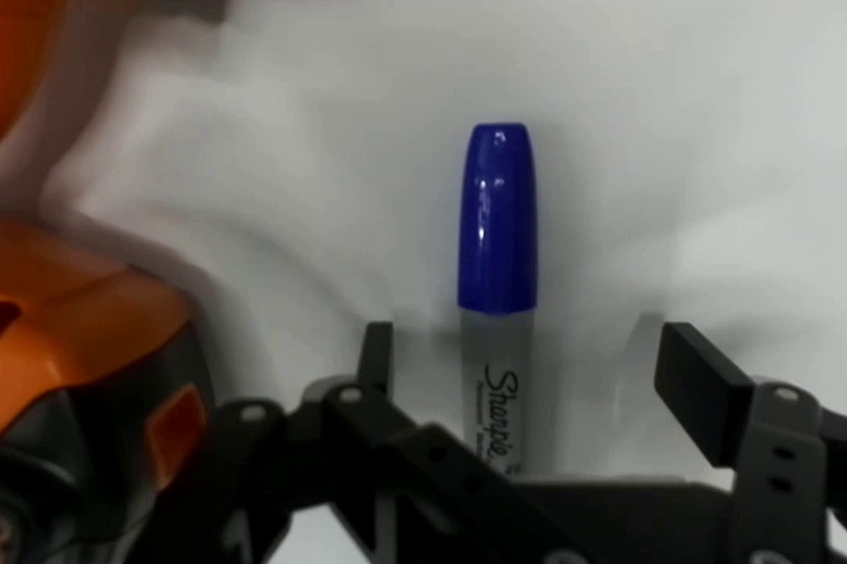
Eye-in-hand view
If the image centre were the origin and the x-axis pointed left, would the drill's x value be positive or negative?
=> positive
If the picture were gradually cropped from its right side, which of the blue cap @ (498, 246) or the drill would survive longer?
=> the drill
